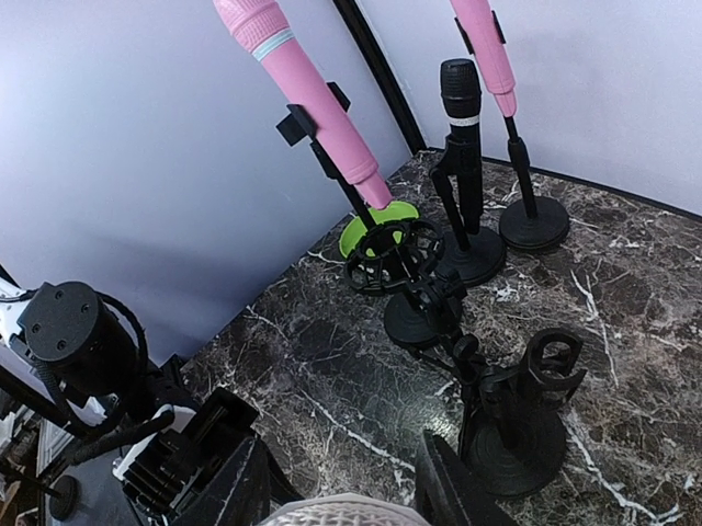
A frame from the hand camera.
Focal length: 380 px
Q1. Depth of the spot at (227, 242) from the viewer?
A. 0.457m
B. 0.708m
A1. B. 0.708m

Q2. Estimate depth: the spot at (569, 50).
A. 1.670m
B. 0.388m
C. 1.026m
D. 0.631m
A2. B. 0.388m

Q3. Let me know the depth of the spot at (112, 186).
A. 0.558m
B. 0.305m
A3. A. 0.558m

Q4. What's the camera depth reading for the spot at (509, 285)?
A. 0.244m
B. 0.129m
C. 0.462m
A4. C. 0.462m

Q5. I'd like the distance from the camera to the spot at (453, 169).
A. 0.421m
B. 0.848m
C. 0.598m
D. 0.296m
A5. A. 0.421m

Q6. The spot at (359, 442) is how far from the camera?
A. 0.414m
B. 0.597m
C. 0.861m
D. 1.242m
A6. A. 0.414m

